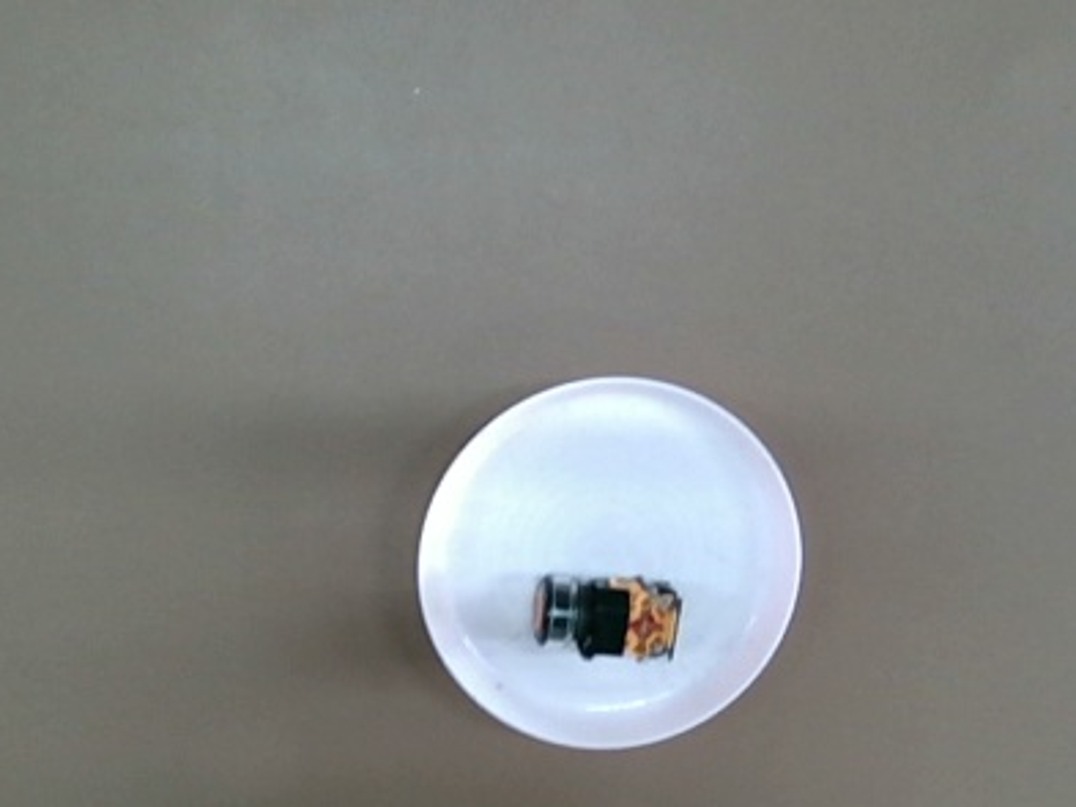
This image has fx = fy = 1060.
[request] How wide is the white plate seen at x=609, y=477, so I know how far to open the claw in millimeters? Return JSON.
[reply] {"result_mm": 184}
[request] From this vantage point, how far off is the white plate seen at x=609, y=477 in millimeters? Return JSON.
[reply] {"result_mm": 514}
